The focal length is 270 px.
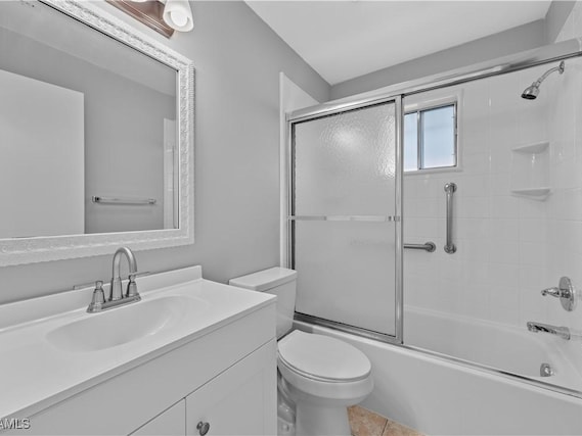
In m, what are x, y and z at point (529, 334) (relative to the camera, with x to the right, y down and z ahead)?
(1.59, 0.78, 1.83)

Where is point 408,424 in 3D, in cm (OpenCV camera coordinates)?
(66, 116, 153)

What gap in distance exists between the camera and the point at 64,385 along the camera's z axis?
0.51 m

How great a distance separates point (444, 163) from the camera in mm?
2247

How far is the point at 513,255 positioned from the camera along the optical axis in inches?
77.6

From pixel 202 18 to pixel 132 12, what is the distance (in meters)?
0.39

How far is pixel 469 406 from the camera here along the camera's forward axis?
4.50 ft

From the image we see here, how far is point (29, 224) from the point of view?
0.83 m

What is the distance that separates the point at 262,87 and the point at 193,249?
118 cm

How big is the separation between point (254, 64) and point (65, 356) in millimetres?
1745

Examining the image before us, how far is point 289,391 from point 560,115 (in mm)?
2177

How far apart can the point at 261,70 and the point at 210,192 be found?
954mm

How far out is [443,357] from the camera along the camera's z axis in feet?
4.81

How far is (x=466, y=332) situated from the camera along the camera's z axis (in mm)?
2074

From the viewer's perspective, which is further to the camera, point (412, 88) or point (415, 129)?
point (415, 129)

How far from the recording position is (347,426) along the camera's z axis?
4.51ft

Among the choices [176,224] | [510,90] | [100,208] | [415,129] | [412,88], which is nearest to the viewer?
[100,208]

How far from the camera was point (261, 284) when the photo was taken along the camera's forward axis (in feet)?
4.86

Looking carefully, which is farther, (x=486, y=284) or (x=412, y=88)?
(x=486, y=284)

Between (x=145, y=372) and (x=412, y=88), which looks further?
(x=412, y=88)

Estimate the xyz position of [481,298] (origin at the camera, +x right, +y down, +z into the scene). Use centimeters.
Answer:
(145, 62, 209)

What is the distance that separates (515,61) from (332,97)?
1.68 metres

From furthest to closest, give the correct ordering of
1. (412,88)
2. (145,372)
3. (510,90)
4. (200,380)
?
(510,90) → (412,88) → (200,380) → (145,372)
